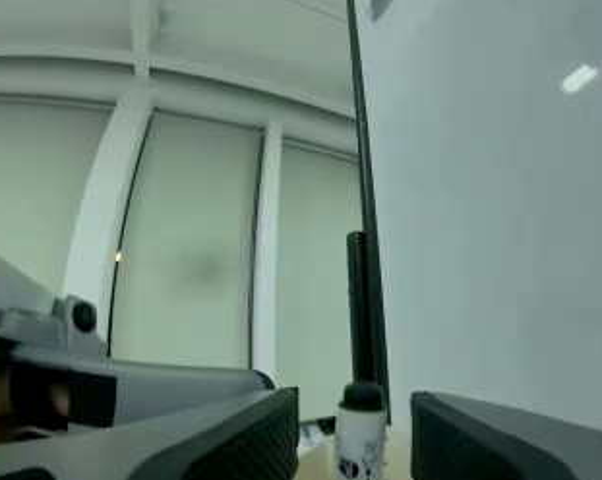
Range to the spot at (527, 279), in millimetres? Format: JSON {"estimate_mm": 108}
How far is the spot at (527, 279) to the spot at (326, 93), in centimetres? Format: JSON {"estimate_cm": 188.9}
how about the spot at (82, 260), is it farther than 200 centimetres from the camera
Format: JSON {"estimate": false}
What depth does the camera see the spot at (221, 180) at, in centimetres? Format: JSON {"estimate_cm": 175.5}
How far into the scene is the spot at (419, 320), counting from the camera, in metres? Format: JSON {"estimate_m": 0.178}
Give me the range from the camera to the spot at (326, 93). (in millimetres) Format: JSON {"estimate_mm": 1743}
